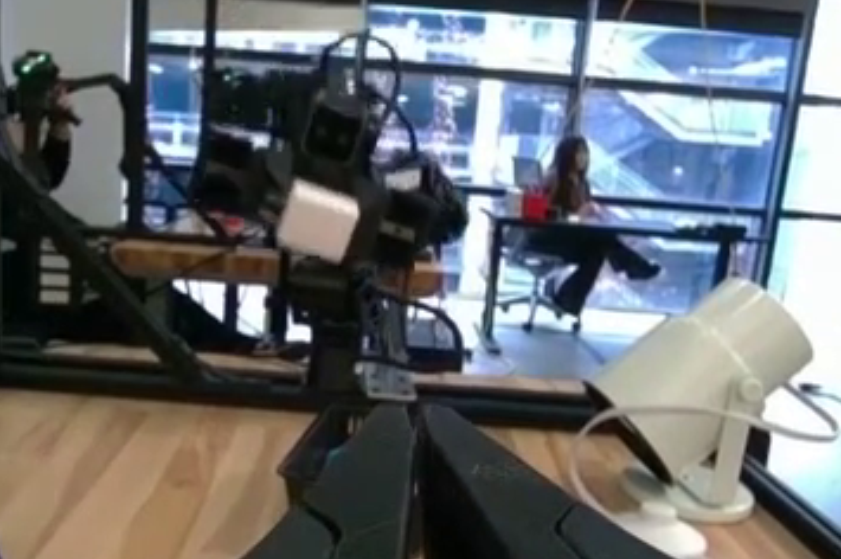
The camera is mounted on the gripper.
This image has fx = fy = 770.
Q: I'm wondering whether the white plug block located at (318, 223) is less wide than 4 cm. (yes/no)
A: no
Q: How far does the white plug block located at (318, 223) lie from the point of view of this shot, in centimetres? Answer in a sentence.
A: The range from the camera to the white plug block located at (318, 223) is 54.4 cm.
